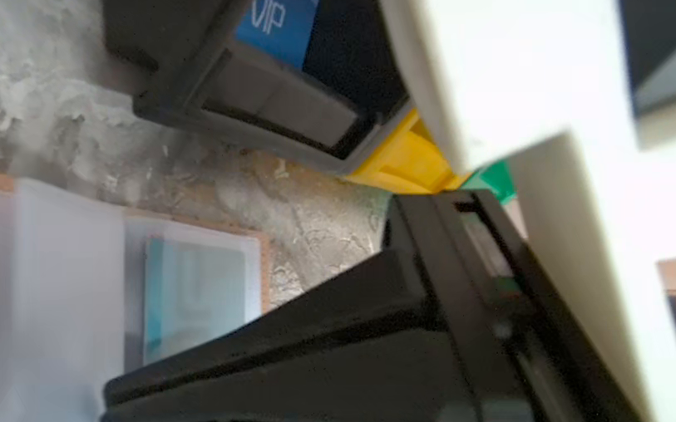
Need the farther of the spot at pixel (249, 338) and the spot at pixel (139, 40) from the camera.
The spot at pixel (139, 40).

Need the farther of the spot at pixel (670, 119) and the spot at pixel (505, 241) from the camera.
The spot at pixel (505, 241).

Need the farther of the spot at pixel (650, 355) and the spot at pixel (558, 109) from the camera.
The spot at pixel (650, 355).

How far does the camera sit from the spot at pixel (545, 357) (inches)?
Approx. 4.8 inches.

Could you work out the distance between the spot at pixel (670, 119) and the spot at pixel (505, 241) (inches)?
Approx. 2.7 inches.

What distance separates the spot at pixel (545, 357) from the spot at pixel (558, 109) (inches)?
Approx. 2.4 inches.

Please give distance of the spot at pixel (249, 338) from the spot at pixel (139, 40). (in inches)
Approx. 3.6 inches.

